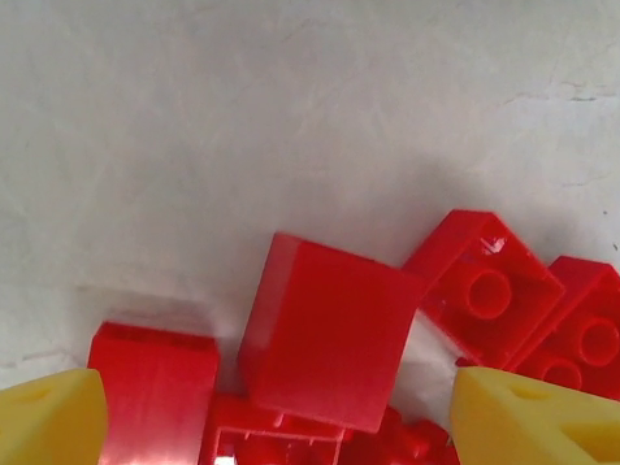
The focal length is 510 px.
Between the surface at [391, 301] and the surface at [221, 307], the distance is 0.05 metres.
The red bricks seen at [325, 331] has a depth from the camera of 0.12 metres.
The range from the camera to the surface at [439, 438] is 0.15 metres.
The surface at [204, 255] lies at roughly 0.14 metres from the camera.
The 3D distance between the surface at [42, 120] and the red bricks seen at [325, 331] comes to 0.09 metres.
The surface at [476, 291] appears at a camera distance of 0.14 metres.
